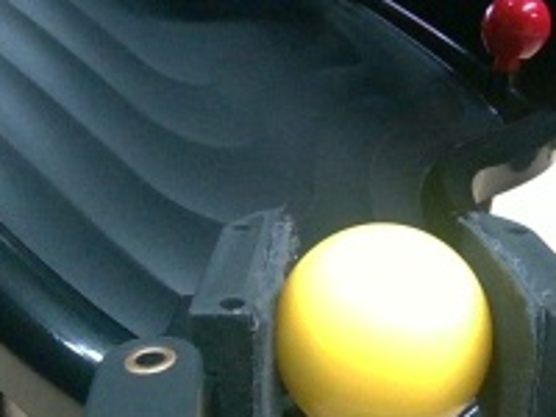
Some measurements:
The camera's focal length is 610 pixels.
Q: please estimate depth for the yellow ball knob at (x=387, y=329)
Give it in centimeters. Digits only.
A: 8.0
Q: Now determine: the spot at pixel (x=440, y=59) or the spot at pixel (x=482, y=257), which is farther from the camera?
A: spot at pixel (x=440, y=59)
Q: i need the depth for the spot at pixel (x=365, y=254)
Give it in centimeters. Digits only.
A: 8.9
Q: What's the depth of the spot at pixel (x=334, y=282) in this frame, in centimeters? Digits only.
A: 8.6
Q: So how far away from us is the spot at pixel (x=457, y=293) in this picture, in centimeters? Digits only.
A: 8.6
